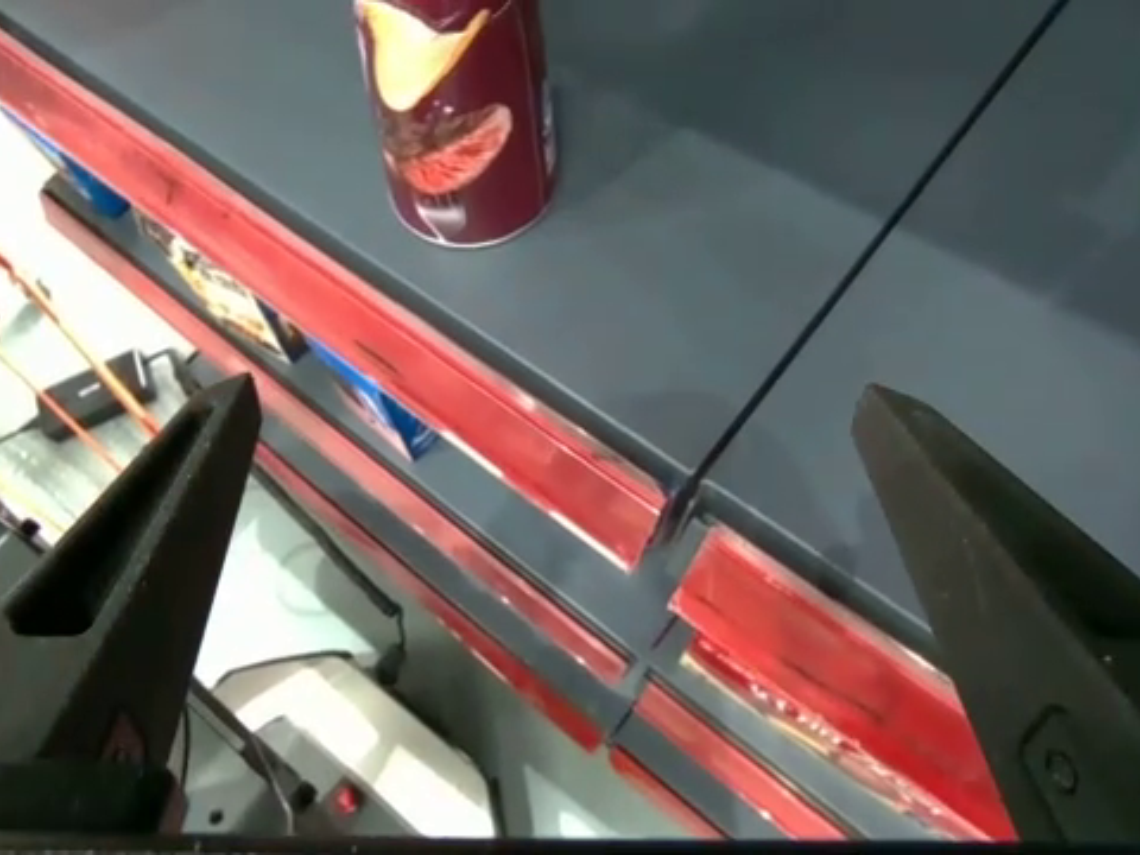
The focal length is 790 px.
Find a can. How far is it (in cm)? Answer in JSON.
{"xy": [454, 58], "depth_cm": 22.1}
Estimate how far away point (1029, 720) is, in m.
0.08
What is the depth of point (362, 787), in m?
0.95
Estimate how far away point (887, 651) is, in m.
0.23
